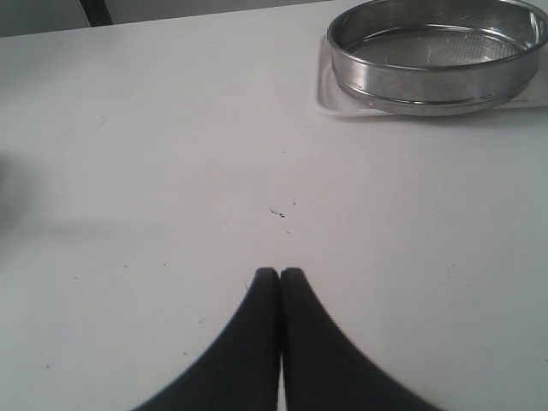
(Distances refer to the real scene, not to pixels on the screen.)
the point at (325,355) to the point at (23,217) dist: 36.2 centimetres
the point at (23,217) z-depth: 36.1 centimetres
distance from camera to the point at (434,98): 36.2 centimetres
which nearer the point at (325,355) vs the point at (444,199): The point at (325,355)
estimated 3D distance, the point at (402,379) to the point at (506,139): 23.8 centimetres
